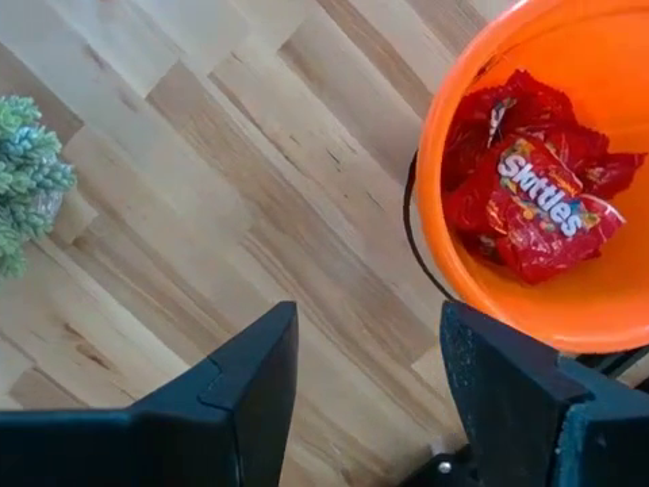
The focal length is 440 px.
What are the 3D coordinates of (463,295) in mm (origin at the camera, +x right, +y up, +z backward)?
(64, -24, -200)

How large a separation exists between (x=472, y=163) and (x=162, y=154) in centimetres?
21.9

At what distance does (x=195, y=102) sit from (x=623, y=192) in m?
0.294

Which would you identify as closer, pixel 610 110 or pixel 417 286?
pixel 610 110

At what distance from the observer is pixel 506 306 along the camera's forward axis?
20.6cm

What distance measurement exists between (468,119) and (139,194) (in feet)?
0.786

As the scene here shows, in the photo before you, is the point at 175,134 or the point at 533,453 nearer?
the point at 533,453

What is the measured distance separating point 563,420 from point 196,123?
31.1 cm

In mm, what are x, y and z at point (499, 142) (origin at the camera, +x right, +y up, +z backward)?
(102, 59, -252)

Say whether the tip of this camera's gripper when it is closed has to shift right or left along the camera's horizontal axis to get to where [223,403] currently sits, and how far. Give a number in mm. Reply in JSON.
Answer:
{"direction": "left", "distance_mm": 27}

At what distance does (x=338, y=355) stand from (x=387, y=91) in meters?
0.207

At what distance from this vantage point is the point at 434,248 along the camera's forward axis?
198 millimetres

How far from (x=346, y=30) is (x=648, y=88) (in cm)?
18.8

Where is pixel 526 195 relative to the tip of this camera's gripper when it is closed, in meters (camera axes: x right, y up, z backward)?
(0.100, 0.045, -0.132)

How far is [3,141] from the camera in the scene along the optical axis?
244 millimetres

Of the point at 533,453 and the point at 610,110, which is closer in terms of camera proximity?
the point at 533,453

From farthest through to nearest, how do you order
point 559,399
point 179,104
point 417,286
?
point 417,286 > point 179,104 > point 559,399

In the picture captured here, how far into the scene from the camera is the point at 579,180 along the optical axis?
0.239 m

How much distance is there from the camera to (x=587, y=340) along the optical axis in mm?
200

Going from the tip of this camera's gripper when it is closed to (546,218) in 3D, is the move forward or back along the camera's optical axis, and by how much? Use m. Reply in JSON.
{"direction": "forward", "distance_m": 0.128}

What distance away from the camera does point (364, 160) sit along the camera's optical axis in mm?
322

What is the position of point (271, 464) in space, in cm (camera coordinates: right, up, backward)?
(-1.0, -4.0, -8.0)

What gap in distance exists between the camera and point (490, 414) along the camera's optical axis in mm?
79

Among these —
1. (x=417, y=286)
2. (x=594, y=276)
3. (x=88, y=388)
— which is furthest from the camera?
(x=88, y=388)

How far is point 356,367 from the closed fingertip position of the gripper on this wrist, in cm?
26.3

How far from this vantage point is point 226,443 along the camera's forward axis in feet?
0.182

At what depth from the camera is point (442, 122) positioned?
18.5cm
